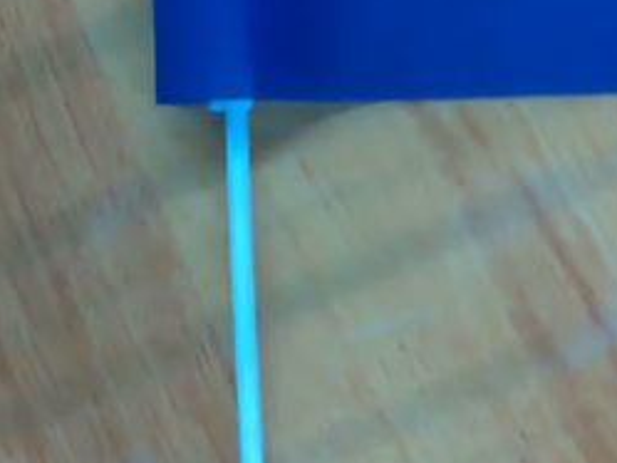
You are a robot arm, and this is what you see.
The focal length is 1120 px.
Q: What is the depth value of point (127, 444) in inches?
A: 11.3 inches
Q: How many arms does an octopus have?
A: Eight arms
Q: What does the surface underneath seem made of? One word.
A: Wood
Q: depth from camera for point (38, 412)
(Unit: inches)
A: 11.1 inches
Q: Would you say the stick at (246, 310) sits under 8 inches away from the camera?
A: no
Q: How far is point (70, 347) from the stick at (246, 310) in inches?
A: 1.8 inches
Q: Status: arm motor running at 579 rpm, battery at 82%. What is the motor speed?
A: 579 rpm
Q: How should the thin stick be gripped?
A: Grip it gently across its narrow width so it doesn't bend or snap.
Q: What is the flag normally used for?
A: It is normally waved or displayed as a signal, symbol or decoration.
